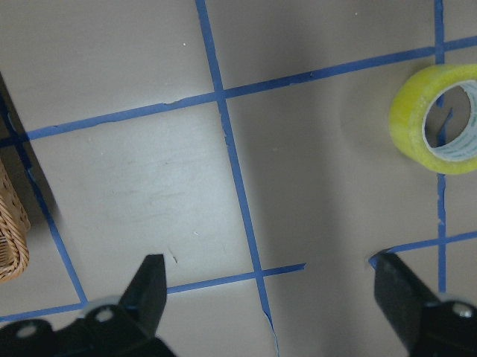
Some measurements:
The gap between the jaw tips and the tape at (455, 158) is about 29.2 centimeters.
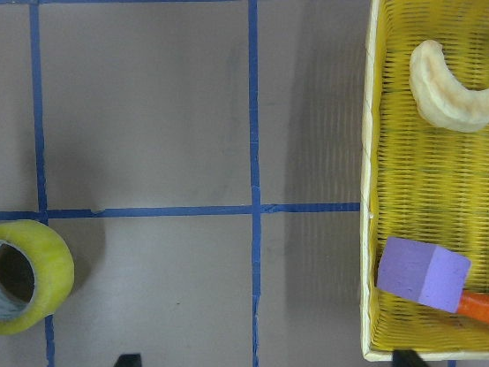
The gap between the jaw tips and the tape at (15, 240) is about 33.5 centimeters.
